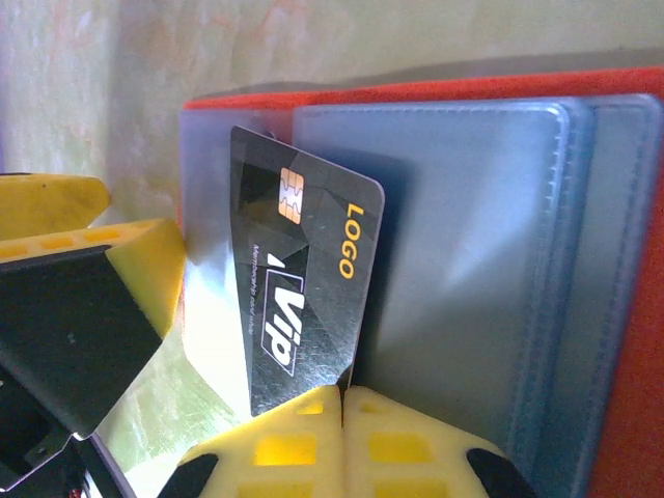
Which sits closer to the camera, the card holder located at (612, 259) or the black credit card located at (311, 270), in this frame?
card holder
which one closer to camera, pixel (258, 156) or pixel (436, 36)?
pixel (436, 36)
Please tell me the depth of pixel (31, 42) as seen from the camera. Give it in inches. Number only.
11.5
Looking at this photo, would you say pixel (50, 70) is nearer to the camera than pixel (293, 20)?
no
Measure how far the card holder located at (612, 259) and the black credit card located at (311, 270) are from each other. Give it in inches. Number only.
2.3
please estimate depth for pixel (307, 166)
Give it in inches. Number only.
3.6
What's the depth of pixel (56, 293) in this frame? Give it in inches. Number only.
4.0
